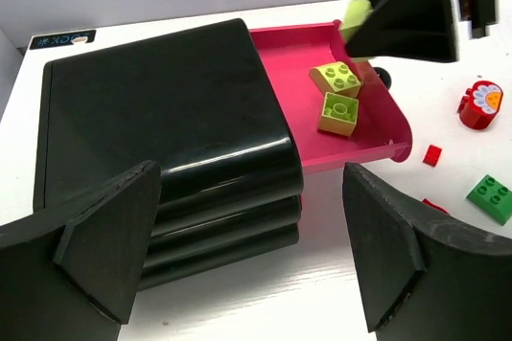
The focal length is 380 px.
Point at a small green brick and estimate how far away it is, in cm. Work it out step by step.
Location: (493, 196)
Edge pixels: (485, 211), (504, 187)
Span in pixels = sqrt((504 - 485)**2 + (211 - 187)**2) = 31 px
Actual span ~ 3.5 cm
Distance = focal length * actual span / span in pixels = 380 * 3.5 / 31 = 42.9 cm
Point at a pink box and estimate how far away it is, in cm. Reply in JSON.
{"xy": [290, 50], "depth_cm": 41.1}
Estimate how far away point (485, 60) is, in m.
0.572
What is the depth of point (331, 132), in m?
0.344
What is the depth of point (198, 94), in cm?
31.0
